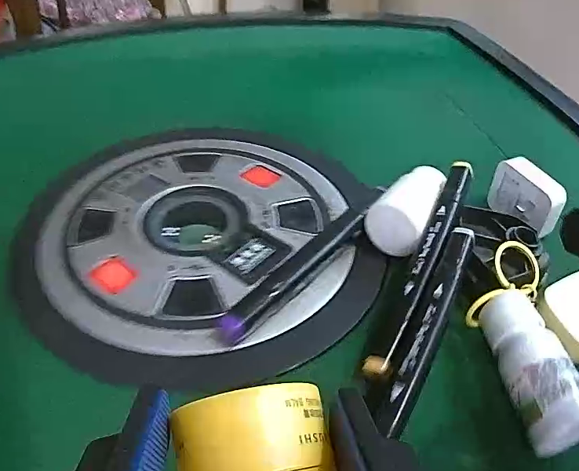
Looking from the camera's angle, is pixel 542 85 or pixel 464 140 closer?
pixel 464 140

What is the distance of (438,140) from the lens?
40.6 centimetres

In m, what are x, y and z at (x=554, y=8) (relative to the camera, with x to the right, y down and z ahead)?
(0.782, -0.671, 1.145)

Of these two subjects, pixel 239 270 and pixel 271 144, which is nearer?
pixel 239 270

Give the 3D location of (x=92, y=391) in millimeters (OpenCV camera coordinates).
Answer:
(-92, 73, 206)

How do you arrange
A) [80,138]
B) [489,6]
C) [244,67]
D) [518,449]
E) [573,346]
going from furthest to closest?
[489,6] > [244,67] > [80,138] > [573,346] > [518,449]

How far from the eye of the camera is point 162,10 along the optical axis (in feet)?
6.440

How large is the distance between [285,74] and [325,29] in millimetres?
189

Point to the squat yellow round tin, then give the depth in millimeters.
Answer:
(256, 457), 96 millimeters

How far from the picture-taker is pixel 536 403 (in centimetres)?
18.4

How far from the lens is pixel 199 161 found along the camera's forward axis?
0.353 metres

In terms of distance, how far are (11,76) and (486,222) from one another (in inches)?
20.99

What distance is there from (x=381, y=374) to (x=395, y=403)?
0.018 m

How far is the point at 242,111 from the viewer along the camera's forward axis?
1.380 feet

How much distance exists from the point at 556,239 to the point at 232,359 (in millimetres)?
247

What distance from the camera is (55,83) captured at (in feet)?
1.538

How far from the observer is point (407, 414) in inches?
7.67

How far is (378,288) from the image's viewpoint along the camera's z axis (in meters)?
0.269
